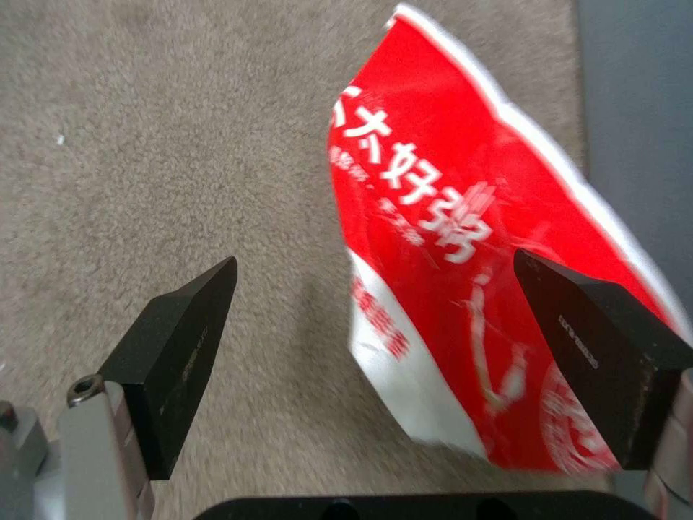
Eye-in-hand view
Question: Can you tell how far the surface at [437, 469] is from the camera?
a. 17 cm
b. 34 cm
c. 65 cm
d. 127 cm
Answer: a

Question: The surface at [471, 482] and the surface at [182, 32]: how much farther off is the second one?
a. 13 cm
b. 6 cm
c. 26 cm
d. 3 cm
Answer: d

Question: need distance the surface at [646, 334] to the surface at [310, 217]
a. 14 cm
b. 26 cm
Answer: a

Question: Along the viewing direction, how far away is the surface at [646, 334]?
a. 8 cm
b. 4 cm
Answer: a

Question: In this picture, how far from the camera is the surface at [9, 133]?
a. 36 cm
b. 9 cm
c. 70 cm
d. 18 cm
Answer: d

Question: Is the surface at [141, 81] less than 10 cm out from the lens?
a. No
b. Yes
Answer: a

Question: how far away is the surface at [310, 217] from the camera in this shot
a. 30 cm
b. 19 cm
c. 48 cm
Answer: b

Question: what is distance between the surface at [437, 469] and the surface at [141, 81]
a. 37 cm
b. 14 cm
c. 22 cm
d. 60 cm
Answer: c

